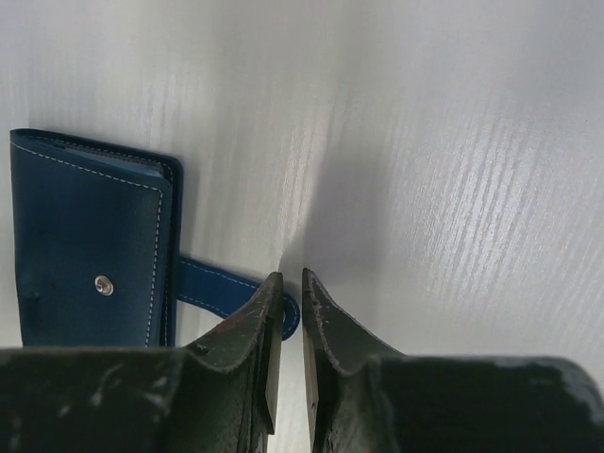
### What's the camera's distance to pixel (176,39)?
Roughly 13.5 centimeters

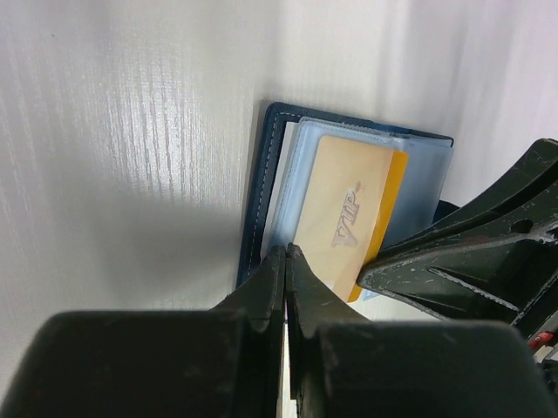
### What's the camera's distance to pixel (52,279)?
Roughly 9.7 centimeters

